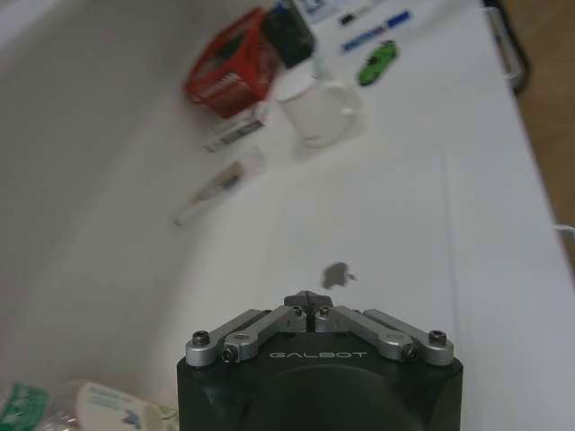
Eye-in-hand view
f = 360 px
| depth separation the spot at column 128, row 343 to the spot at column 156, row 93 | 158 millimeters. |
| distance the spot at column 156, row 93 to the spot at column 306, row 35 | 334 millimeters. |
| depth of the spot at column 394, row 251 | 348 millimeters. |
| the spot at column 306, row 35 depth value | 742 millimeters. |
| the spot at column 234, row 180 depth estimate | 633 millimeters. |
| the spot at column 375, row 72 distance from viewpoint | 580 millimeters. |
| depth at the spot at column 12, row 277 | 450 millimeters. |
| direct distance the spot at column 394, row 251–the spot at column 12, row 277 | 473 millimeters. |
